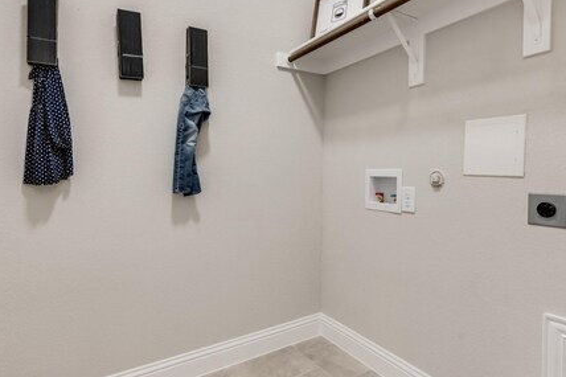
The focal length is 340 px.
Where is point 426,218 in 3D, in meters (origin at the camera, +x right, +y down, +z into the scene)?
(0.70, 0.14, 1.63)

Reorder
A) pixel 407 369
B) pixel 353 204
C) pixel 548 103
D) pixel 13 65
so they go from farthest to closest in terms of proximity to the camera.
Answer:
1. pixel 353 204
2. pixel 407 369
3. pixel 13 65
4. pixel 548 103

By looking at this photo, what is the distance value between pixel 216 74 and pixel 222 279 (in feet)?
3.87

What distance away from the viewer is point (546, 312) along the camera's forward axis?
1213 millimetres

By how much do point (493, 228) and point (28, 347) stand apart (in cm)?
203

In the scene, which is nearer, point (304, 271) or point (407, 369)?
point (407, 369)

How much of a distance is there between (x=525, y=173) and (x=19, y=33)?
2120mm

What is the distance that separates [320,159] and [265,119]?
1.65 ft

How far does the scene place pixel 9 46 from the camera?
140 centimetres

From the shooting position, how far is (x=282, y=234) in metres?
2.19

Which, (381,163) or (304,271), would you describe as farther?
(304,271)

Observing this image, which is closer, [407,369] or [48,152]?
[48,152]

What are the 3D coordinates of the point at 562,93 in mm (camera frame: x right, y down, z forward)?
(968, -332, 1115)

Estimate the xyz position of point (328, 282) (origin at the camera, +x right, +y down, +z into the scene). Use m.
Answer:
(0.32, 0.62, 2.33)

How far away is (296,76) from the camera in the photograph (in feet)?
7.08

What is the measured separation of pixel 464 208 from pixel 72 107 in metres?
1.81

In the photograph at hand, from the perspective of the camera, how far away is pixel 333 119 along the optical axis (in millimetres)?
2216

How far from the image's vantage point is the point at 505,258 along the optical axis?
1.32 metres

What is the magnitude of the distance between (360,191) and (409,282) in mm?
568

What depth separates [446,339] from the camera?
5.17 ft

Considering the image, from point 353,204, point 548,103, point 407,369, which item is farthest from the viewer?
point 353,204

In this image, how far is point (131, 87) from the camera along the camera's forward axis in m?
1.66

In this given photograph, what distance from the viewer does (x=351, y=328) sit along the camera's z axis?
2.15m
